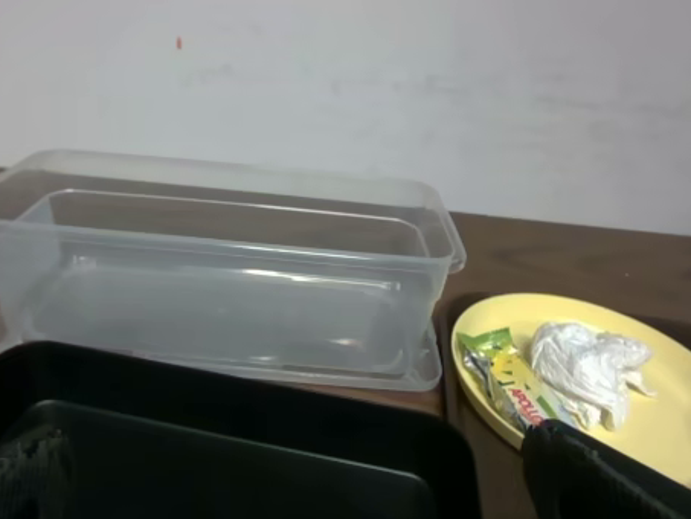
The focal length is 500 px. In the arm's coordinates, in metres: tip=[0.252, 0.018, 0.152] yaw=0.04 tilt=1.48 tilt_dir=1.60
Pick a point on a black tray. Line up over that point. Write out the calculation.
Black tray: at (246, 464)
Spot straight below the gripper: below the image
Gap right in the image ≈ -0.013 m
Gap up in the image ≈ 0.123 m
Image right, in the arm's axes = (cos(yaw), sin(yaw)) = (cos(0.04), sin(0.04)) = (0.999, 0.040)
Image up, in the arm's axes = (-sin(yaw), cos(yaw)) = (-0.040, 0.999)
Move = gap right × image right + gap up × image up = -0.013 × (0.999, 0.040) + 0.123 × (-0.040, 0.999) = (-0.018, 0.122) m
Goal = tip + move = (0.252, 0.018) + (-0.018, 0.122) = (0.234, 0.140) m
Distance to move = √((-0.018)² + 0.122²) = 0.123 m
Lined up before moving (within 0.02 m)? 0.123 ≥ 0.02, so no
